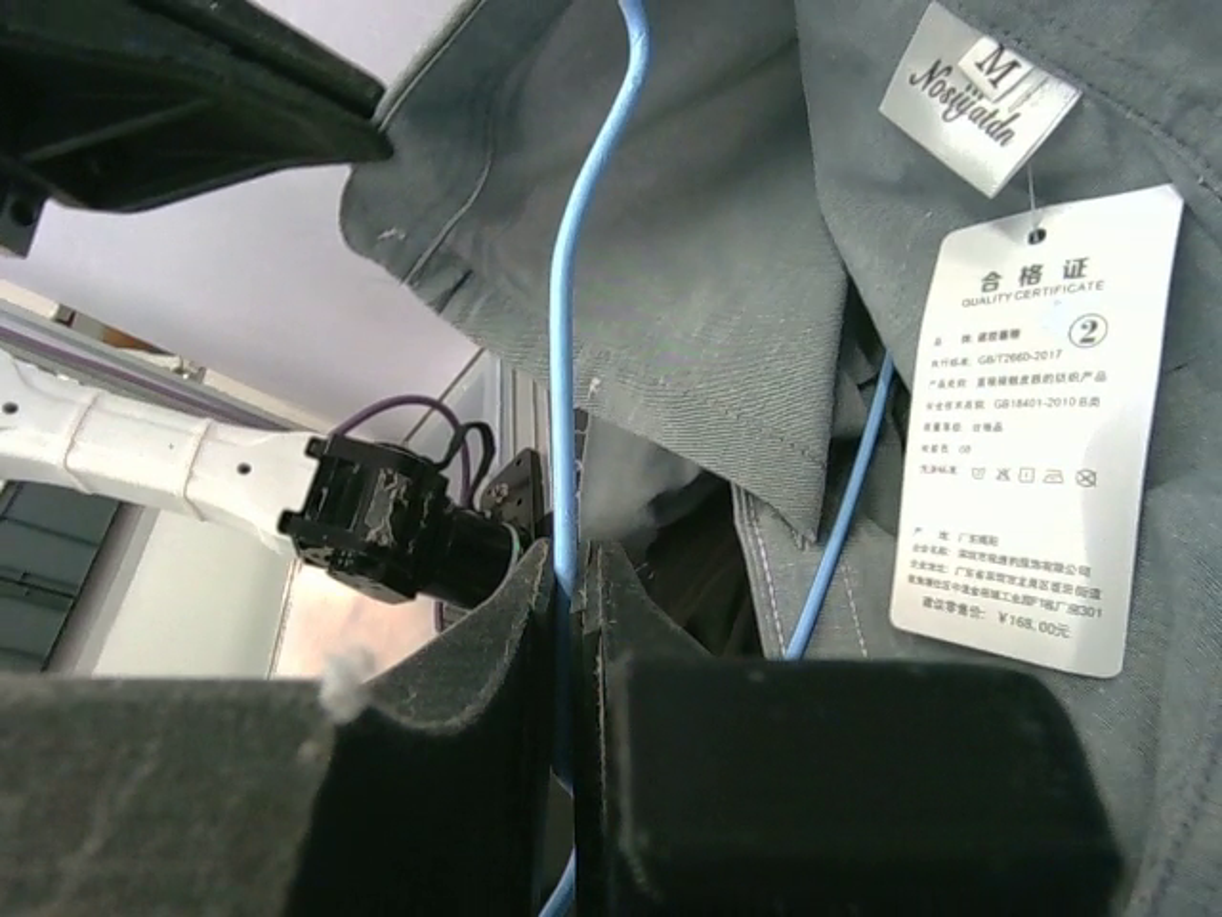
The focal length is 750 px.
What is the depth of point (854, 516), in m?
0.203
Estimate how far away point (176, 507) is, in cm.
42.3
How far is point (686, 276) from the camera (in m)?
0.213
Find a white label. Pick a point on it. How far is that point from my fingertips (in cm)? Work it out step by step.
Where the fingertips would meet: at (571, 550), depth ~ 14.9 cm
White label: at (1041, 335), depth ~ 16.1 cm
Forward = object depth - fingertip depth = 16.1 - 14.9 = 1.2 cm
Right of the fingertips ~ 10.1 cm
Down from the fingertips ~ -4.5 cm
Total distance = sqrt(forward**2 + right**2 + down**2) = sqrt(1.2**2 + 10.1**2 + (-4.5)**2) = 11.1 cm
